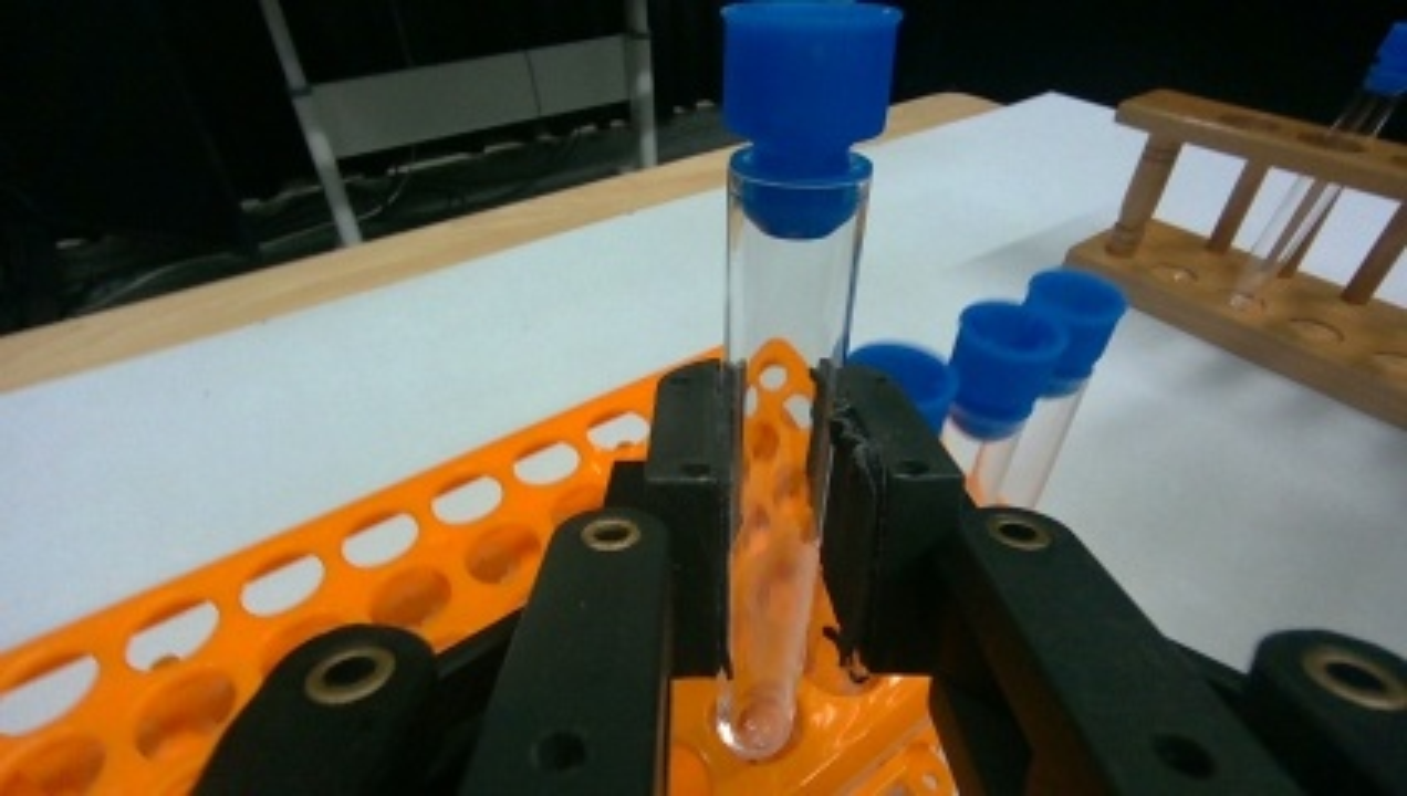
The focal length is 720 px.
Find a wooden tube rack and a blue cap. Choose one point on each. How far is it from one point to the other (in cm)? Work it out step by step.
Wooden tube rack: at (1322, 333), depth ≈ 29.8 cm
Blue cap: at (1073, 296), depth ≈ 12.4 cm
Difference across the image ≈ 19.4 cm
Depth difference = 29.8 - 12.4 = 17.4 cm
Total distance = sqrt(difference across the image^2 + depth difference^2) = sqrt(19.4^2 + 17.4^2) = 26.1 cm
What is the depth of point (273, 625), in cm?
15.6
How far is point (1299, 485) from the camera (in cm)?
25.0
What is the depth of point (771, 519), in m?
0.081
